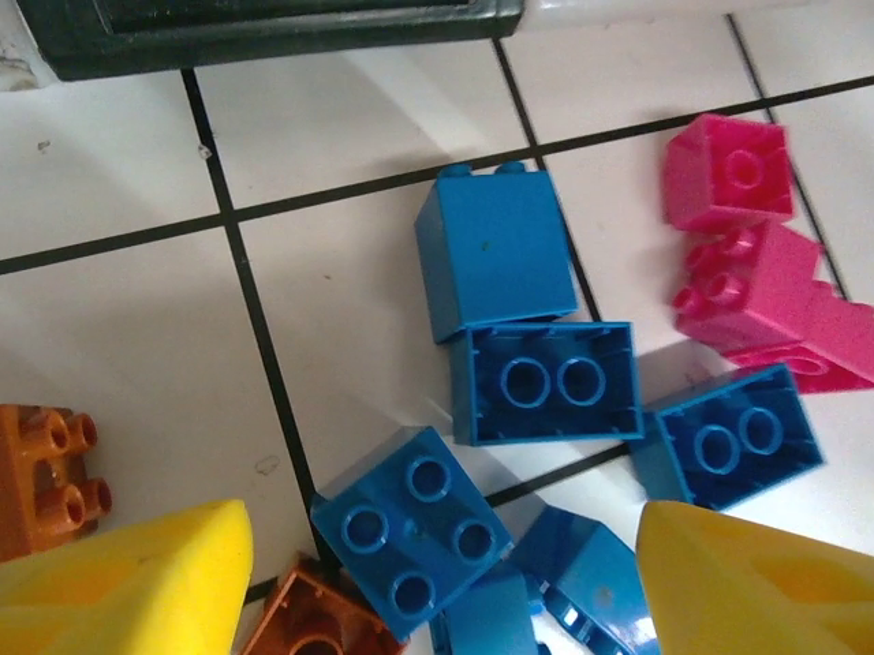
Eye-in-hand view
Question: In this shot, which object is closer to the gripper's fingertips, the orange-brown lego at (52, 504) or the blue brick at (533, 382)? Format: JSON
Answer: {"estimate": "blue brick"}

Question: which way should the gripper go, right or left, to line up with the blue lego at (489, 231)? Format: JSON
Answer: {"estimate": "right"}

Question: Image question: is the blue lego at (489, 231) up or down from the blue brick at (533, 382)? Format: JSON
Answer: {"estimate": "up"}

